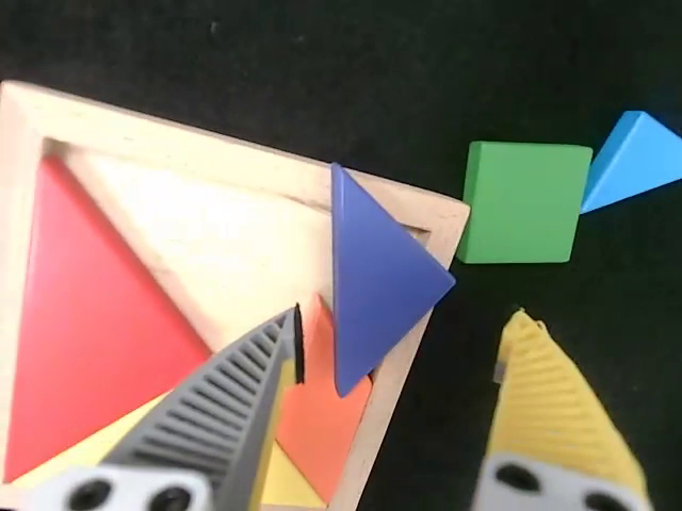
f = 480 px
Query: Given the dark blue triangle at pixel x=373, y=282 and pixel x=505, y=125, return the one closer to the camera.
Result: The dark blue triangle at pixel x=373, y=282.
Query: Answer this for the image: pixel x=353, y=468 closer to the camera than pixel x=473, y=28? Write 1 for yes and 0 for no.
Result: 0
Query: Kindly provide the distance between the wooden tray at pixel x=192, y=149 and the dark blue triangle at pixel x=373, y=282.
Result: 0.057 meters.
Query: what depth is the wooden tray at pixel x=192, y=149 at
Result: 0.122 meters.
